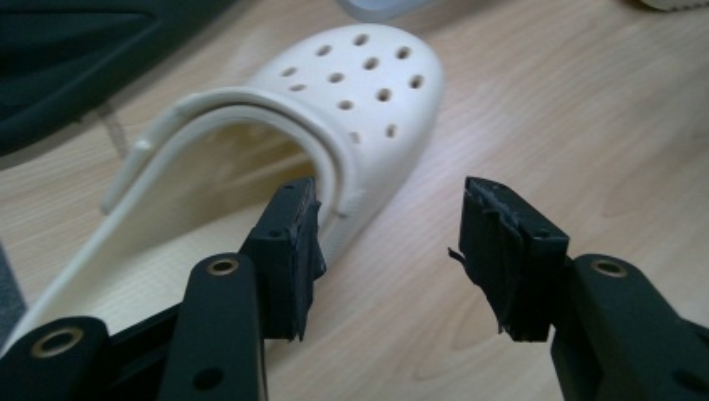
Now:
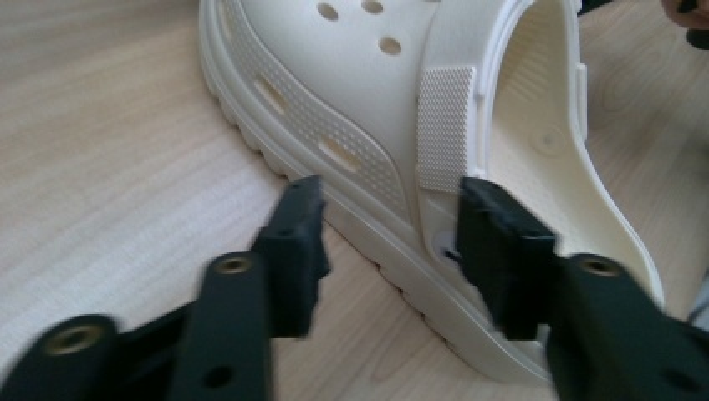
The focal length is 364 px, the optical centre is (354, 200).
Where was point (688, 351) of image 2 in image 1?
on the gripper
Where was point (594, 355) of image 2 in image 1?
on the gripper
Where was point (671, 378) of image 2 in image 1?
on the gripper
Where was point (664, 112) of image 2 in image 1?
out of view
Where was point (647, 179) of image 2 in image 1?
out of view
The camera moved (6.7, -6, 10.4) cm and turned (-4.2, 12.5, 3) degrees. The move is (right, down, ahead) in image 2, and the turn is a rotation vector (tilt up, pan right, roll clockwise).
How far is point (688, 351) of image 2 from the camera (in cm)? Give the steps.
Same point in image 1: it moves with the camera, so can't triangulate
Depth ~ 5.0 cm
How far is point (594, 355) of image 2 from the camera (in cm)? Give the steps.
Same point in image 1: it moves with the camera, so can't triangulate
Depth ~ 5.4 cm
